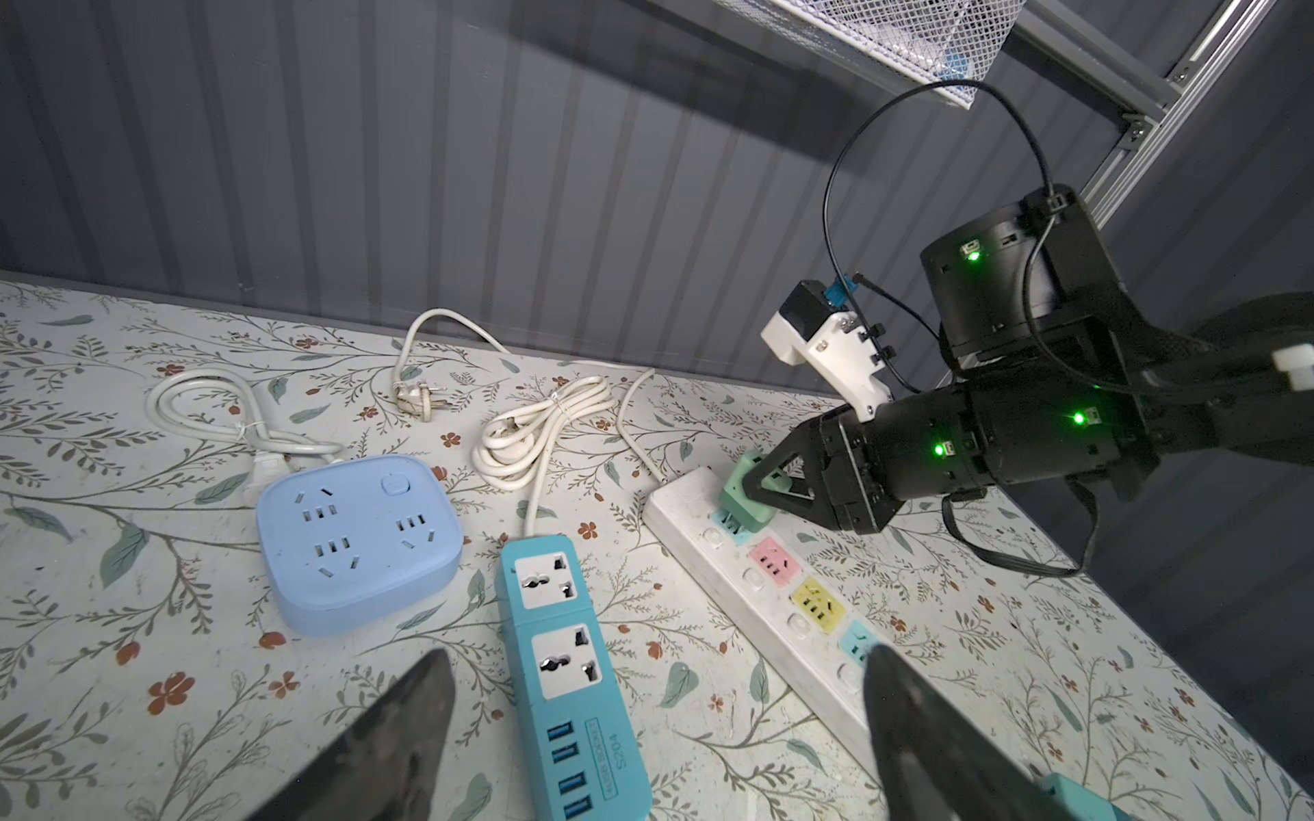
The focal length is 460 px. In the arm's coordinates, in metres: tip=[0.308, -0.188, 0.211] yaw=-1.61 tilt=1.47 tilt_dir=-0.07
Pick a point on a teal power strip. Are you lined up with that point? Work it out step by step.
Teal power strip: at (586, 771)
Spot straight below the gripper: below the image
Offset right in the image ~ 0.018 m
Offset up in the image ~ 0.048 m
Image right, in the arm's axes = (cos(yaw), sin(yaw)) = (cos(-1.61), sin(-1.61)) = (-0.039, -0.999)
Image up, in the arm's axes = (-sin(yaw), cos(yaw)) = (0.999, -0.039)
Move = offset right * image right + offset up * image up = 0.018 * (-0.039, -0.999) + 0.048 * (0.999, -0.039) = (0.047, -0.020) m
New position = tip + move = (0.308, -0.188) + (0.047, -0.020) = (0.355, -0.208) m
Distance to move = sqrt(0.047**2 + (-0.020)**2) = 0.051 m
Lined up (within 0.02 m)? 0.051 >= 0.02, so no
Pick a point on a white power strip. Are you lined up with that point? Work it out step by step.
White power strip: at (801, 622)
Spot straight below the gripper: below the image
Offset right in the image ~ 0.160 m
Offset up in the image ~ 0.145 m
Image right, in the arm's axes = (cos(yaw), sin(yaw)) = (cos(-1.61), sin(-1.61)) = (-0.039, -0.999)
Image up, in the arm's axes = (-sin(yaw), cos(yaw)) = (0.999, -0.039)
Move = offset right * image right + offset up * image up = 0.160 * (-0.039, -0.999) + 0.145 * (0.999, -0.039) = (0.139, -0.165) m
New position = tip + move = (0.308, -0.188) + (0.139, -0.165) = (0.447, -0.353) m
Distance to move = sqrt(0.139**2 + (-0.165)**2) = 0.216 m
Lined up (within 0.02 m)? 0.216 >= 0.02, so no
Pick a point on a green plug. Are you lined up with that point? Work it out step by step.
Green plug: at (755, 514)
Spot straight below the gripper: below the image
Offset right in the image ~ 0.126 m
Offset up in the image ~ 0.209 m
Image right, in the arm's axes = (cos(yaw), sin(yaw)) = (cos(-1.61), sin(-1.61)) = (-0.039, -0.999)
Image up, in the arm's axes = (-sin(yaw), cos(yaw)) = (0.999, -0.039)
Move = offset right * image right + offset up * image up = 0.126 * (-0.039, -0.999) + 0.209 * (0.999, -0.039) = (0.204, -0.134) m
New position = tip + move = (0.308, -0.188) + (0.204, -0.134) = (0.512, -0.322) m
Distance to move = sqrt(0.204**2 + (-0.134)**2) = 0.244 m
Lined up (within 0.02 m)? 0.244 >= 0.02, so no
